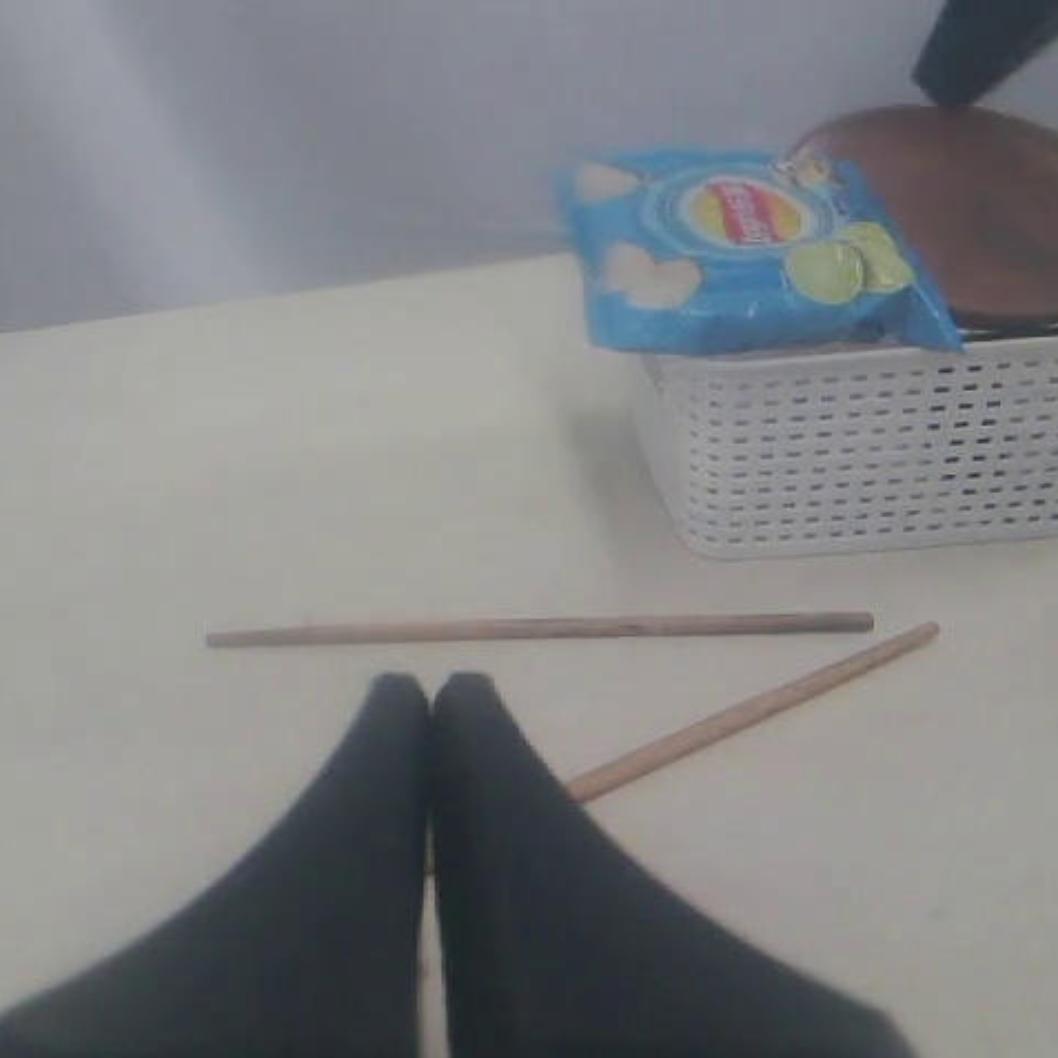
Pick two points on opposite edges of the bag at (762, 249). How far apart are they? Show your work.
Real span ≈ 11.5 cm
Edge pixels: (577, 255), (905, 246)
Span in pixels = √((905 - 577)² + (255 - 246)²) = 328 px
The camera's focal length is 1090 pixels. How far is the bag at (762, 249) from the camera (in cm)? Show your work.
Depth = focal length · real span / span in pixels = 1090 · 11.5 / 328 = 38.2 cm
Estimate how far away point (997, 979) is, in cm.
28.4
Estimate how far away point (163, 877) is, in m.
0.333
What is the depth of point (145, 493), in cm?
50.0
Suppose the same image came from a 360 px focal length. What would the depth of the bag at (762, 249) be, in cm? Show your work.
Depth = focal length · real span / span in pixels = 360 · 11.5 / 328 = 12.6 cm
